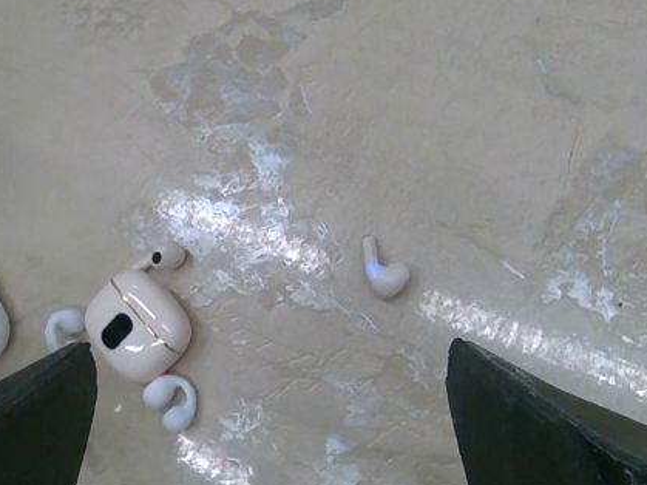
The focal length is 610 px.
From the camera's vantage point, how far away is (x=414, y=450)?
0.868 feet

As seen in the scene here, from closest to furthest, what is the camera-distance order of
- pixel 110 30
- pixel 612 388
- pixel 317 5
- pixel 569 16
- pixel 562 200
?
1. pixel 612 388
2. pixel 562 200
3. pixel 569 16
4. pixel 317 5
5. pixel 110 30

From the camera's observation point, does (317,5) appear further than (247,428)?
Yes

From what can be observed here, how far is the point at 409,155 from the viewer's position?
0.300 meters

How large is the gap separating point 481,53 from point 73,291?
0.243 meters

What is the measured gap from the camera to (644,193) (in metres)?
0.273

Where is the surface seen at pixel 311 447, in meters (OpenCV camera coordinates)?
(-0.006, 0.094, 0.274)

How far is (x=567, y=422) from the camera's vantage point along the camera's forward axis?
0.305ft

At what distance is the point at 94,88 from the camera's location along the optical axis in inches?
13.86

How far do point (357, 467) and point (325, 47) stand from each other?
0.211m

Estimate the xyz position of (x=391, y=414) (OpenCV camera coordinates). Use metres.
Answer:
(0.030, 0.077, 0.270)

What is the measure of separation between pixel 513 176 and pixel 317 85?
109mm

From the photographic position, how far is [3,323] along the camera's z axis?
1.023ft

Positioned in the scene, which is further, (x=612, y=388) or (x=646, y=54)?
(x=646, y=54)

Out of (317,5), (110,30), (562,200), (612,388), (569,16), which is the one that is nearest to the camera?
(612,388)

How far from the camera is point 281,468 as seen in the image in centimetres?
27.4

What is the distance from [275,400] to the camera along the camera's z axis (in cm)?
28.2

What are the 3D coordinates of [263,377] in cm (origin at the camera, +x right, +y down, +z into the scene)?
(-2.9, 6.5, 28.7)

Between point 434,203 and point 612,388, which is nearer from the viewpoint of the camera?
point 612,388

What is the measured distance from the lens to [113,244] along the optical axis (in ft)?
1.059

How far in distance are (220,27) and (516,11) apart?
15.5cm

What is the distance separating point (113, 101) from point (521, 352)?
0.256 meters
